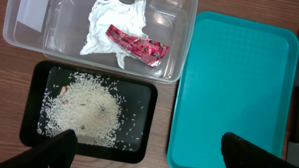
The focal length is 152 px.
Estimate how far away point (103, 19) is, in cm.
33.2
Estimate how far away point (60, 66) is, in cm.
35.3
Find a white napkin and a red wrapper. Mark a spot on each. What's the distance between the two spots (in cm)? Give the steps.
White napkin: at (113, 23), depth ≈ 33.2 cm
Red wrapper: at (138, 44), depth ≈ 33.5 cm
Offset across the image ≈ 7.2 cm
Depth offset = 33.5 - 33.2 = 0.3 cm
Straight-line distance = √(offset across the image² + depth offset²) = √(7.2² + 0.3²) = 7.2 cm
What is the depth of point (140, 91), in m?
0.376
